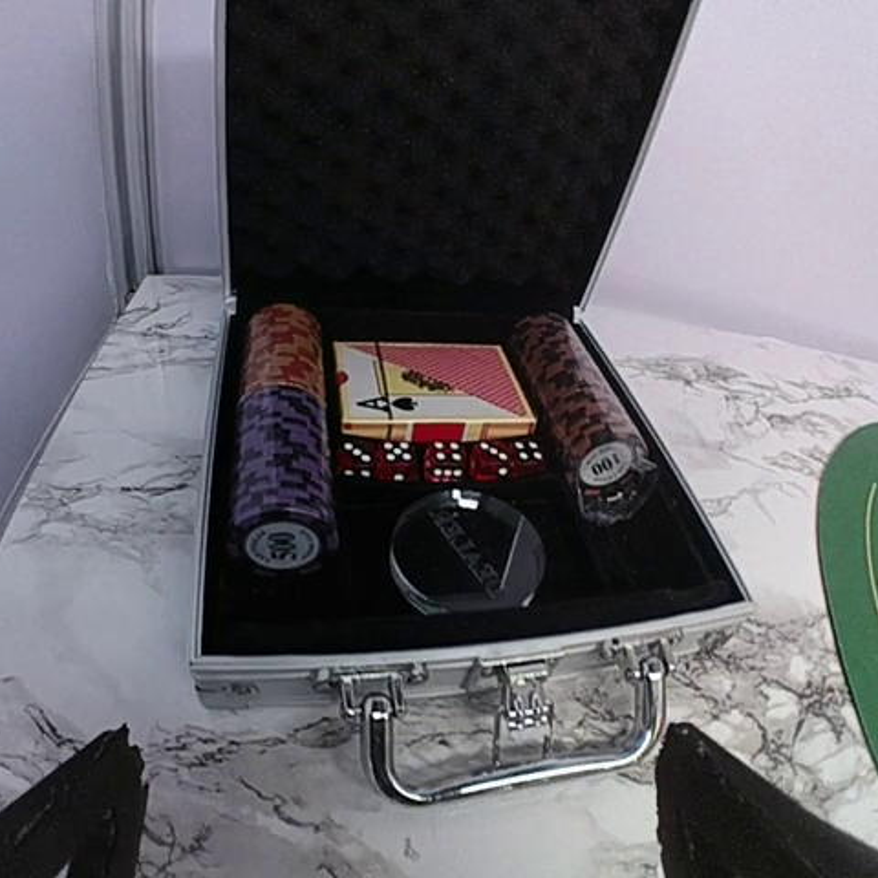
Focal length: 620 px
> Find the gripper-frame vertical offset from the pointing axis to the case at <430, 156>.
up by 10.2 cm
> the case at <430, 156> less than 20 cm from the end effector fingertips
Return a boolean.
false
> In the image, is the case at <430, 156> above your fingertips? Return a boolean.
true
